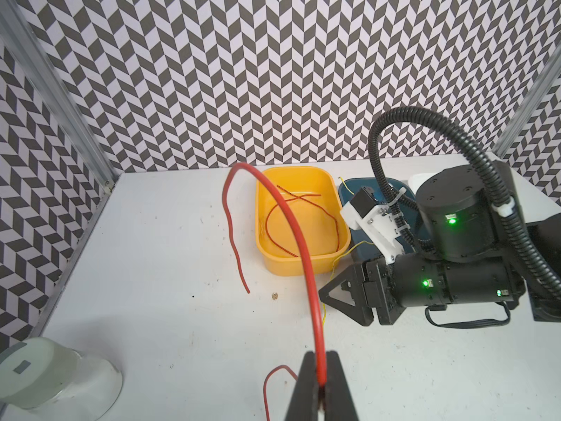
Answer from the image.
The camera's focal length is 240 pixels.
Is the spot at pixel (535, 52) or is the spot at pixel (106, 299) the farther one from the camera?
spot at pixel (535, 52)
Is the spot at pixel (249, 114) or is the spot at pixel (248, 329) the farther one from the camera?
spot at pixel (249, 114)
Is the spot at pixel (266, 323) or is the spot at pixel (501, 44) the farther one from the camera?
spot at pixel (501, 44)
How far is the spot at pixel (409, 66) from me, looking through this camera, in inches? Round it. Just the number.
23
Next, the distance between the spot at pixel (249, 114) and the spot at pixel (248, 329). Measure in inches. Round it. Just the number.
19
